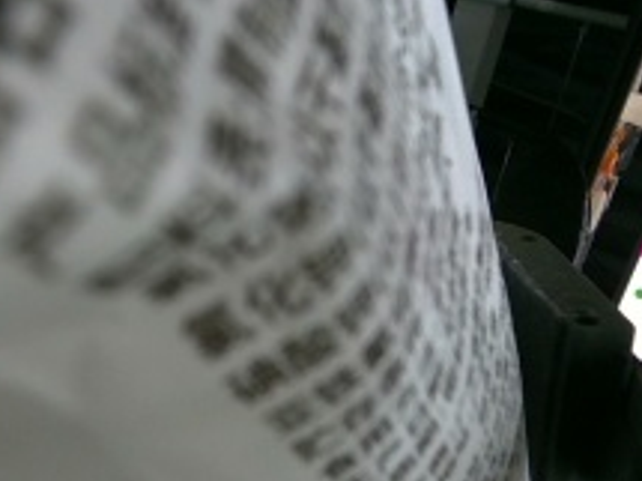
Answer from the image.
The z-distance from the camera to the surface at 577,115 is 5.1 feet.
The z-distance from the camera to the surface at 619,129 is 3.6 feet.
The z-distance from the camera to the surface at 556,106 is 5.1 feet.
